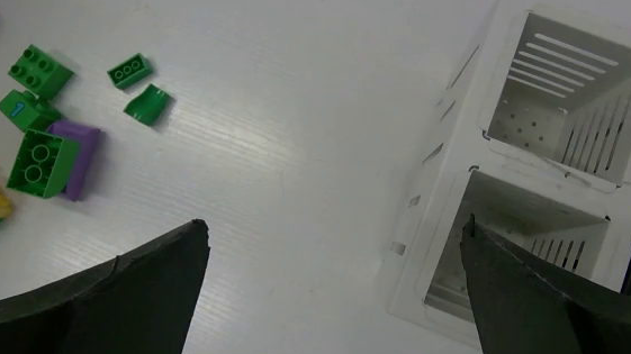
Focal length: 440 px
### If you push the purple brick at (65,128) sideways from its right side, as seen from the camera, does it move away from the gripper or toward the gripper?
away from the gripper

### If the arm reached for the image centre instead of the white container at (550,125), which way would it need to shift to reach the white container at (550,125), left or right?
right

### Measuring the gap starting at the gripper and ending at the purple brick at (65,128), which direction would the ruler point, from the camera's view, right or left?
left

